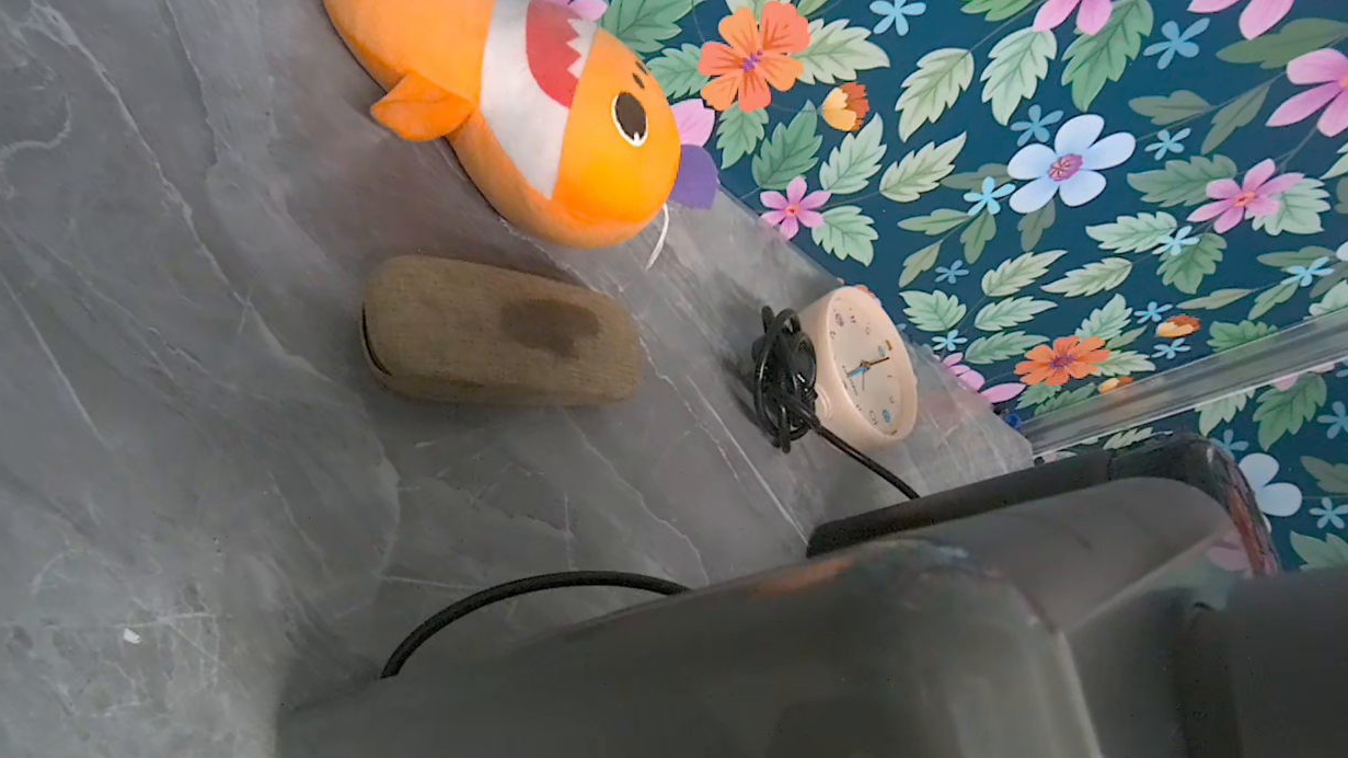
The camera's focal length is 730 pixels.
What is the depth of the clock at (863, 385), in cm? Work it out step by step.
Physical size ≈ 13.1 cm
Endpoints: (846, 285), (875, 447)
Size in the image = √((875 - 846)² + (447 - 285)²) = 165 px
Distance = focal length × physical size / size in the image = 730 × 13.1 / 165 = 58.0 cm
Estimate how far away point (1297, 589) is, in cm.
11.1
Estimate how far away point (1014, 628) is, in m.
0.087
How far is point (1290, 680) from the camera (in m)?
0.100
